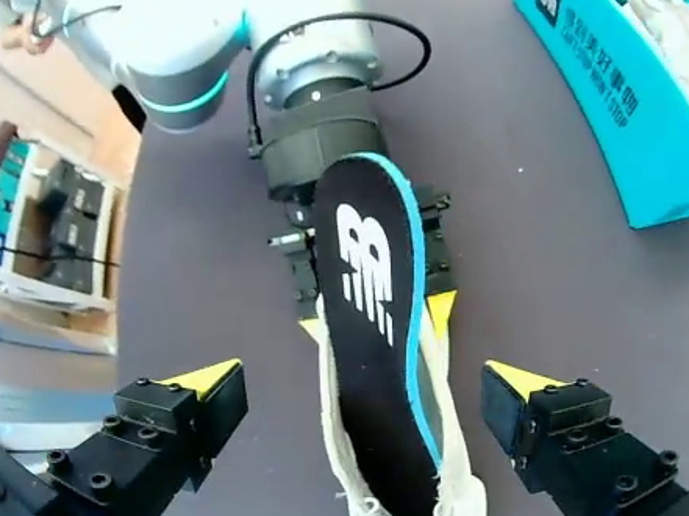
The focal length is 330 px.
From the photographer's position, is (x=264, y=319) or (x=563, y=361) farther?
(x=264, y=319)

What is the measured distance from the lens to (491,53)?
0.309 meters

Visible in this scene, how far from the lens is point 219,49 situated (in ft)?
0.683

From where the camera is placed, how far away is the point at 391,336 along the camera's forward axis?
136mm

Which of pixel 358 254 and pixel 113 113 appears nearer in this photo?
pixel 358 254

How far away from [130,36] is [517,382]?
0.327 meters

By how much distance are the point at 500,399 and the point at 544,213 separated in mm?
225

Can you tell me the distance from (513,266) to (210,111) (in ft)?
1.055

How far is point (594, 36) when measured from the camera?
180 millimetres

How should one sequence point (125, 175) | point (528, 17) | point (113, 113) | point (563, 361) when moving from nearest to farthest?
point (563, 361)
point (528, 17)
point (125, 175)
point (113, 113)

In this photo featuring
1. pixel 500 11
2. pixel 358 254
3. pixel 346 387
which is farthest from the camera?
pixel 500 11

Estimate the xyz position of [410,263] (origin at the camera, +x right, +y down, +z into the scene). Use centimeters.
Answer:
(2.4, 0.2, 11.7)

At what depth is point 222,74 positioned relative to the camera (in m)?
0.250

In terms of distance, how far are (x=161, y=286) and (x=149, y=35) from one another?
0.300 meters

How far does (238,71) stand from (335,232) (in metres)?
0.436

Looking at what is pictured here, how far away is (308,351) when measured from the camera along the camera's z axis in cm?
29.5

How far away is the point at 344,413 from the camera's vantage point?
0.182 m

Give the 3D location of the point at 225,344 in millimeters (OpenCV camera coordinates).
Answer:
(-127, 92, 326)

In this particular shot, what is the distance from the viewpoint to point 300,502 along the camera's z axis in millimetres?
258

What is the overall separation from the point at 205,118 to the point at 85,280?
1.712 meters

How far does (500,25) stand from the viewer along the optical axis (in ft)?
1.035

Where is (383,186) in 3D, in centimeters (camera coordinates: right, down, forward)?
(1.4, -2.6, 11.8)

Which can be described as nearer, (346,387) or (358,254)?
(358,254)
